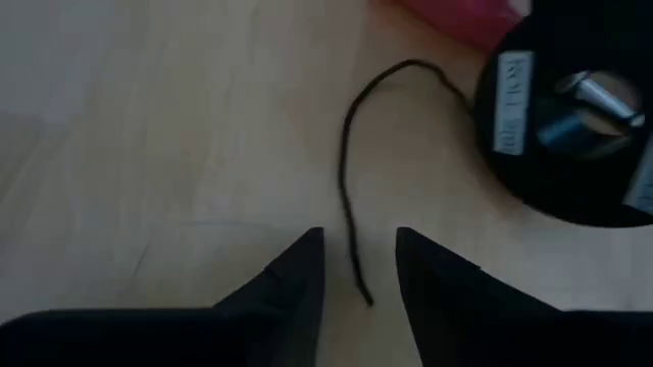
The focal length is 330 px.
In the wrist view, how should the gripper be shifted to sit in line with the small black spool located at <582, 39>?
6.2 cm to the right; 6.2 cm up

